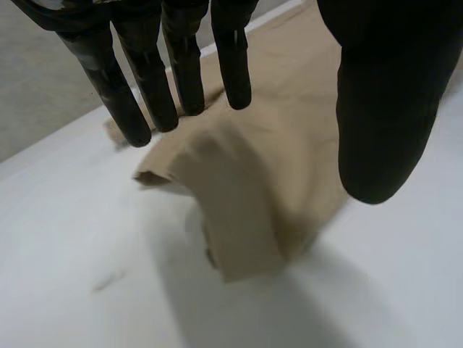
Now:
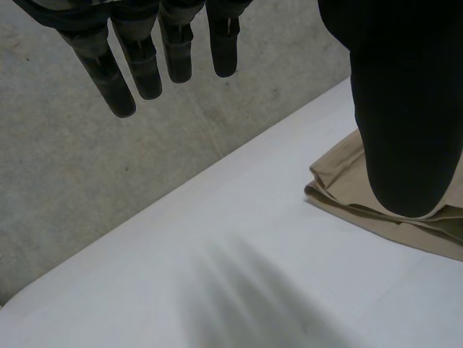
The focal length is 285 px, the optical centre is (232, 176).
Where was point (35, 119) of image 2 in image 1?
out of view
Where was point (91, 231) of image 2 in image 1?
[58, 117]
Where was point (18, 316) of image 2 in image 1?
out of view
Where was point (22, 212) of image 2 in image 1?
out of view
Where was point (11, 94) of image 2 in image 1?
out of view
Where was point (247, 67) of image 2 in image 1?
out of view
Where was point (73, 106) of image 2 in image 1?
out of view
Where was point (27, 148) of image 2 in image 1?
out of view
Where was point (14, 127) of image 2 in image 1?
out of view
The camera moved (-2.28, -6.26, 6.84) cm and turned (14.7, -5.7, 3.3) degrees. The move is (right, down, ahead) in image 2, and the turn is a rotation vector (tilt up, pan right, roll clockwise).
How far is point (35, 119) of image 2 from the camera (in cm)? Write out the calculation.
In image 1: out of view, so can't triangulate
Depth ~ 55.7 cm
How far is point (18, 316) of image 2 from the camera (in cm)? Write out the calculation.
In image 1: out of view, so can't triangulate
Depth ~ 47.2 cm
